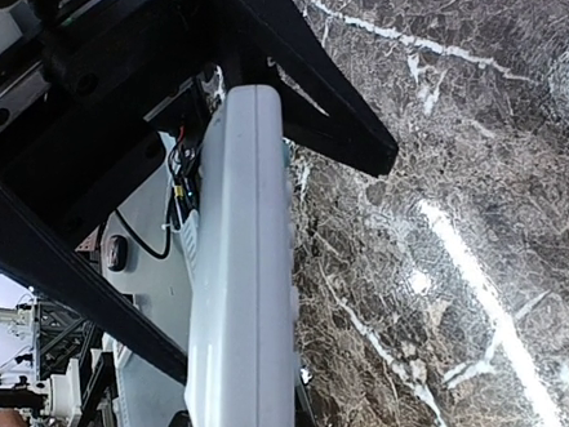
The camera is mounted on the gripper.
**Question:** What's the distance from my viewpoint to the remote at <247, 271>? Roughly is fine. Use a full sentence.
**Answer:** The remote at <247, 271> appears at a camera distance of 0.08 m.

**Question:** From the camera, how far is point <501, 177>? Roughly is fine. Use a full sentence.
**Answer:** Seen from the camera, point <501, 177> lies at a depth of 0.20 m.

**Question:** For point <452, 119> and point <324, 423>, which is farther from the camera? Use a full sentence.
**Answer:** Of point <452, 119> and point <324, 423>, the more remote from the camera is point <324, 423>.

**Question:** Distance from point <501, 177> to point <452, 119>? Roughly is fine. Use a full sentence.
**Answer:** Point <501, 177> lies at a distance from point <452, 119> of about 0.05 m.

**Question:** Which is farther out, point <315, 397> or point <156, 62>? Use a full sentence.
**Answer:** Of point <315, 397> and point <156, 62>, the one sitting further away is point <315, 397>.

**Question:** I'd like the distance from the camera to point <338, 257>. Roughly is fine. Use a full sentence.
**Answer:** Seen from the camera, point <338, 257> lies at a depth of 0.29 m.

**Question:** How far into the scene is point <379, 134>, counting from the camera? Roughly is fine. Use a full sentence.
**Answer:** As far as I can tell, point <379, 134> is 0.12 m from the camera.

